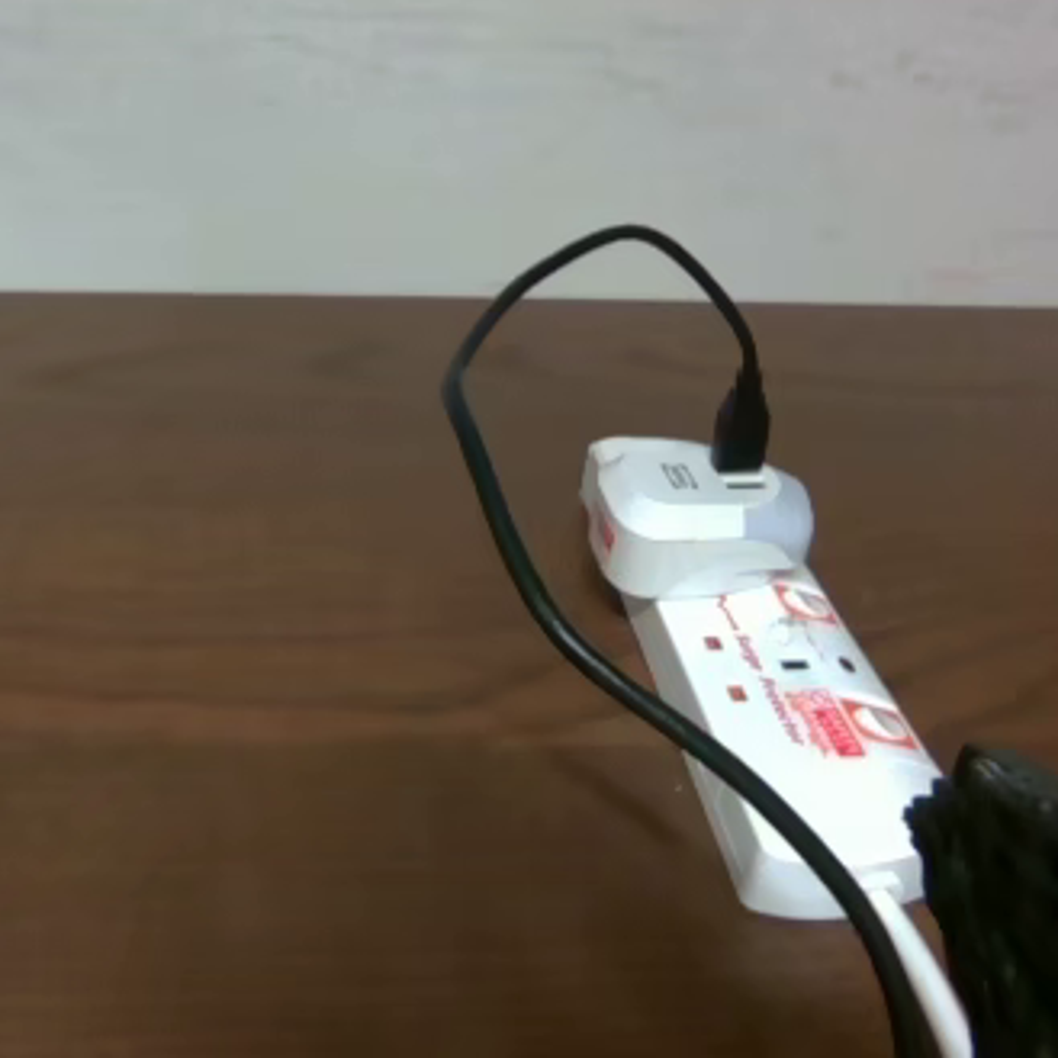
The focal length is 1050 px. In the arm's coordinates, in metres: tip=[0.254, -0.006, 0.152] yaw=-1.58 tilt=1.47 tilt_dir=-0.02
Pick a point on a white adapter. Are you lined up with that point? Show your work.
White adapter: at (702, 532)
Spot straight below the gripper: below the picture
Error right in the picture ≈ 0.100 m
Error up in the picture ≈ 0.213 m
Picture right, in the arm's axes = (cos(yaw), sin(yaw)) = (cos(-1.58), sin(-1.58)) = (-0.009, -1.000)
Picture up, in the arm's axes = (-sin(yaw), cos(yaw)) = (1.000, -0.009)
Move = error right · picture right + error up · picture up = 0.100 · (-0.009, -1.000) + 0.213 · (1.000, -0.009) = (0.212, -0.102) m
New position = tip + move = (0.254, -0.006) + (0.212, -0.102) = (0.466, -0.108) m
Length of the move = √(0.212² + (-0.102)²) = 0.235 m
Lined up (within 0.02 m)? 0.235 ≥ 0.02, so no
